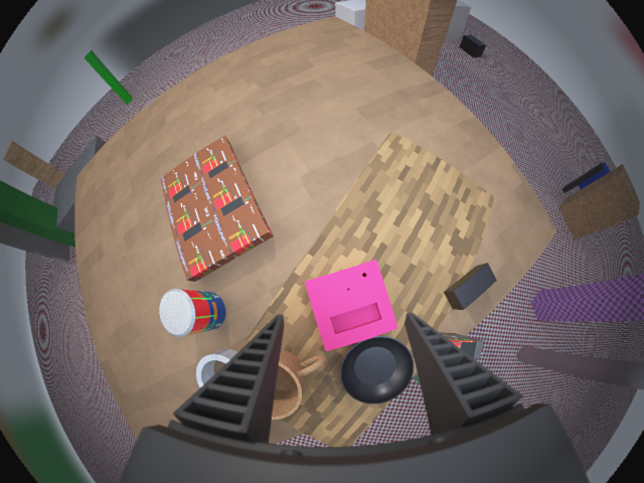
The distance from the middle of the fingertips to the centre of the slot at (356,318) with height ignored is 3.2 centimeters.
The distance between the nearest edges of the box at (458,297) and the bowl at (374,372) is 11.3 centimeters.
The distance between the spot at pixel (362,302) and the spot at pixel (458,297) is 16.6 centimeters.
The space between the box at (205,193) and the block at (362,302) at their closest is 10.7 centimeters.
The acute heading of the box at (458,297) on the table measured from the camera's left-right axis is 29°.
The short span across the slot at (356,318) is 2.7 centimeters.
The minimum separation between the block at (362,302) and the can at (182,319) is 16.3 centimeters.
